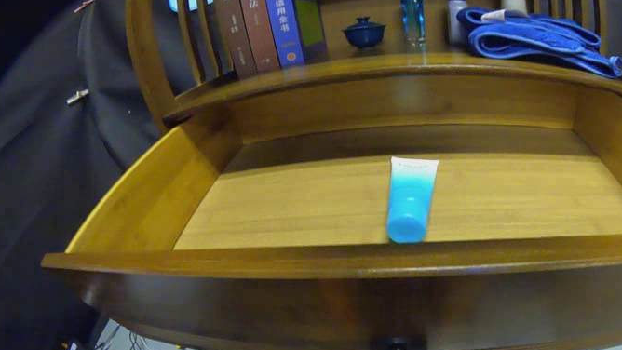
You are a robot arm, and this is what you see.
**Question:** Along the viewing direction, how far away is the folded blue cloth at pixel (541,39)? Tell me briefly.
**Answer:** The depth is 0.254 m.

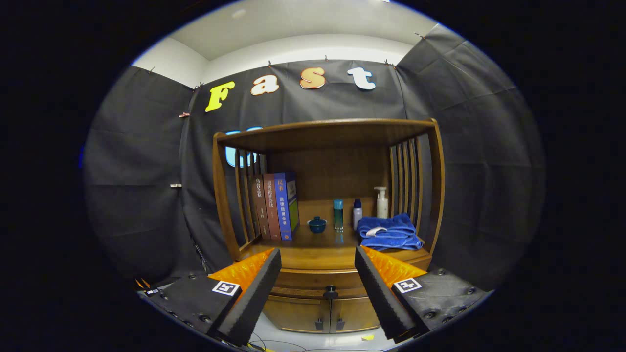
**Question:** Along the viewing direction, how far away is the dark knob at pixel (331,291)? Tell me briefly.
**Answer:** The depth is 0.311 m.

